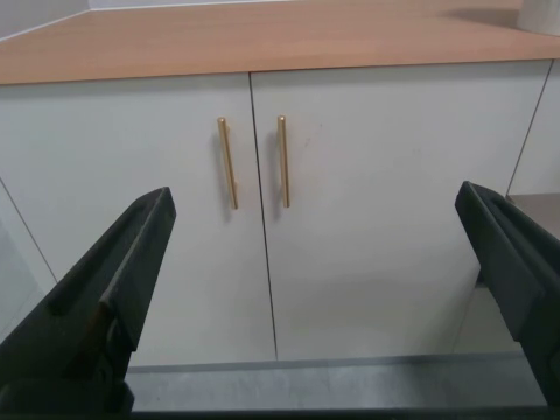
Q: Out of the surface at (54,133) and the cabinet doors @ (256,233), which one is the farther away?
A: cabinet doors @ (256,233)
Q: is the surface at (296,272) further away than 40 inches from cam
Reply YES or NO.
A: NO
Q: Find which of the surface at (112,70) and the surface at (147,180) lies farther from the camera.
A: surface at (147,180)
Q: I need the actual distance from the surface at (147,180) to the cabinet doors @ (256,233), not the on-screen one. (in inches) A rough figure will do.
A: 7
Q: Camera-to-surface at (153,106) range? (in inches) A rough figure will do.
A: 18
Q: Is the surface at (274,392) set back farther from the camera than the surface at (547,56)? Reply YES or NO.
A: YES
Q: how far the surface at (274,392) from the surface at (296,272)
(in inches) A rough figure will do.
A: 13
